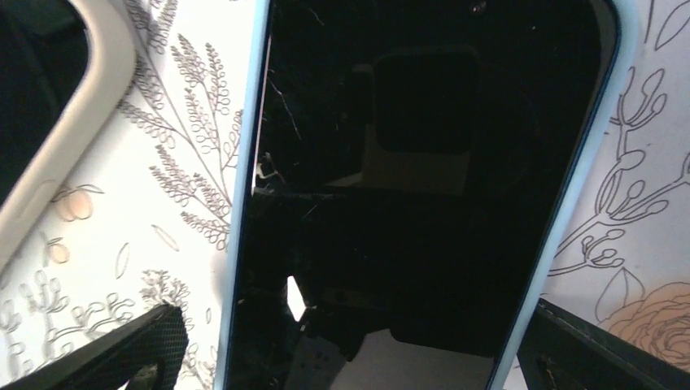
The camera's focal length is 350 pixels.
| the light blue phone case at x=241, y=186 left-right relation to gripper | left |
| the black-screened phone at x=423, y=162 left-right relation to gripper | right |
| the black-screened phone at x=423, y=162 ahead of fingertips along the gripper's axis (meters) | 0.009 |
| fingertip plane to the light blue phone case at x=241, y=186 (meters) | 0.014 |
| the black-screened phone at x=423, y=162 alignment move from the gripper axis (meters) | 0.017 right; 0.043 up |
